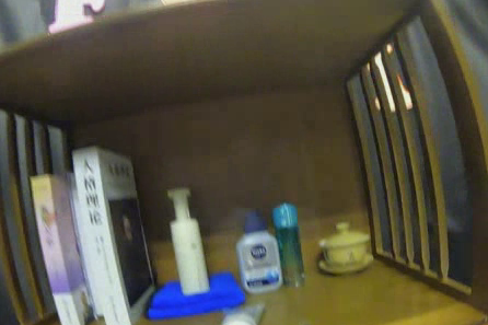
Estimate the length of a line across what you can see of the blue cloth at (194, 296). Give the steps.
Real size ≈ 12.7 cm
Edge pixels: (150, 304), (239, 288)
Size in pixels = sqrt((239 - 150)^2 + (304 - 288)^2) = 90 px
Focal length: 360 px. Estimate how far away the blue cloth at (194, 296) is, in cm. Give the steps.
Depth = focal length * real size / size in pixels = 360 * 12.7 / 90 = 50.8 cm
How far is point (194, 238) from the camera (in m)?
0.530
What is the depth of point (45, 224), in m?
0.424
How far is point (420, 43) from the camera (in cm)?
110.2
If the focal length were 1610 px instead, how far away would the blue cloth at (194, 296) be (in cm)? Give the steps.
Depth = focal length * real size / size in pixels = 1610 * 12.7 / 90 = 227.2 cm
